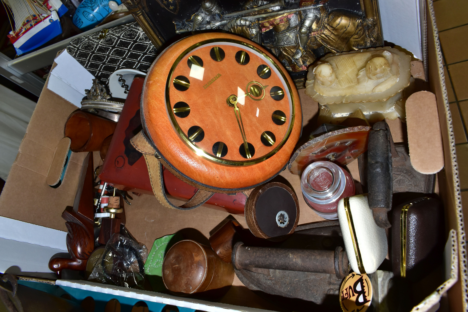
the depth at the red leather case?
around 554 millimetres
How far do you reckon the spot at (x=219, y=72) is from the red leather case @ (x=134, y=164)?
around 209 millimetres
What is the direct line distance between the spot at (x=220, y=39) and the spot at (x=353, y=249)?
around 297 millimetres
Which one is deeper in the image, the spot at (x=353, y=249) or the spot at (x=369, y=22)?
the spot at (x=369, y=22)
